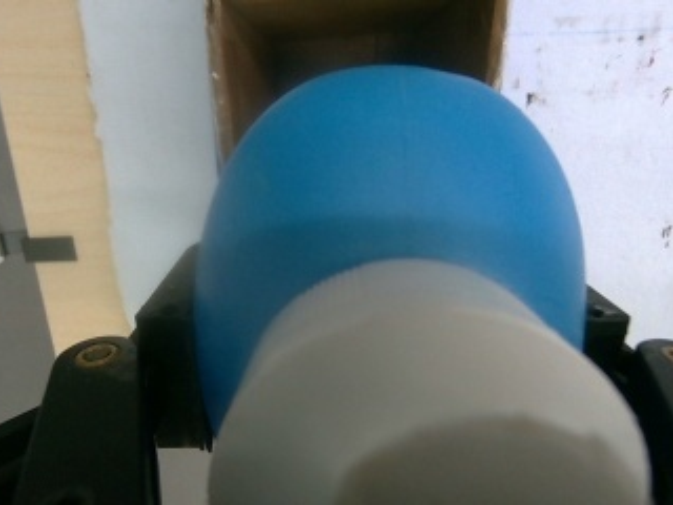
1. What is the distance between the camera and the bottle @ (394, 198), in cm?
approximately 7.7 centimeters
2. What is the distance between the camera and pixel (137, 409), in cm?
approximately 7.1 centimeters
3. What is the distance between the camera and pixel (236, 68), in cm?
approximately 17.7 centimeters
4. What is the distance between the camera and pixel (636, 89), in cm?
approximately 31.6 centimeters
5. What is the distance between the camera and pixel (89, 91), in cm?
approximately 32.1 centimeters
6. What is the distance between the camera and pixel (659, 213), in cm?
approximately 34.1 centimeters
